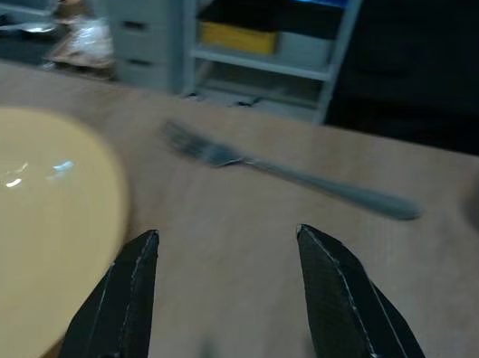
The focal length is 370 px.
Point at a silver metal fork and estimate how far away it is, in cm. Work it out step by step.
Location: (286, 172)
Opposite edges: (162, 132), (414, 219)
Apparent span = √((414 - 162)² + (219 - 132)²) = 267 px
Actual span ≈ 17.7 cm
Depth = focal length × actual span / apparent span = 370 × 17.7 / 267 = 24.5 cm
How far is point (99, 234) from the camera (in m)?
0.20
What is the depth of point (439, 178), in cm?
24.2
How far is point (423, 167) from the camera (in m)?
0.25
